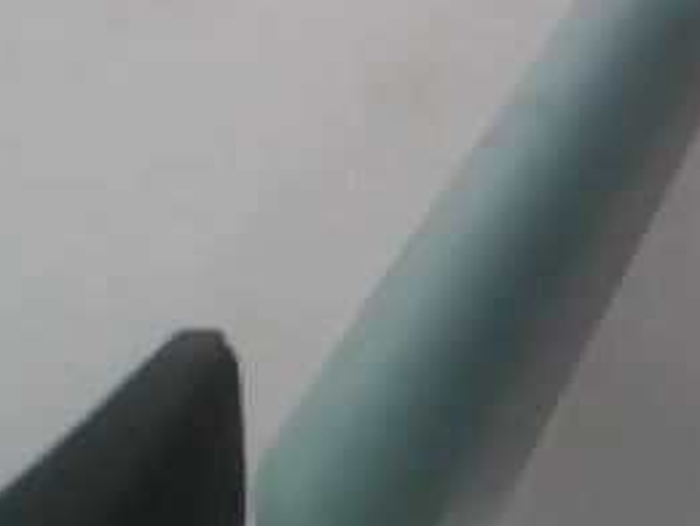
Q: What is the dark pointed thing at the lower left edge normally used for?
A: It looks like a gripper finger, which is normally used for grasping and holding things.
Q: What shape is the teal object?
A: It looks like a long, straight, rounded rod.
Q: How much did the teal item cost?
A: Can't tell from the photo.
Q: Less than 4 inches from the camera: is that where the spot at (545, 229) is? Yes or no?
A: no
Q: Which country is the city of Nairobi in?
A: Kenya
